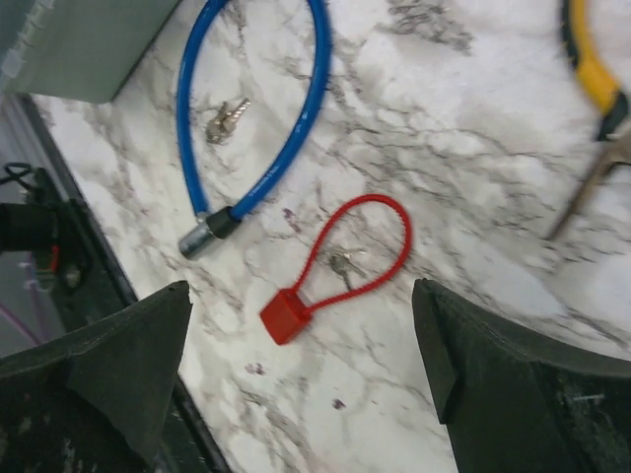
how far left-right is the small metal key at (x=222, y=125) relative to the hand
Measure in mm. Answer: Left 81 millimetres
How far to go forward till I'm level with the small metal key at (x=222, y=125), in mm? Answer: Around 226 millimetres
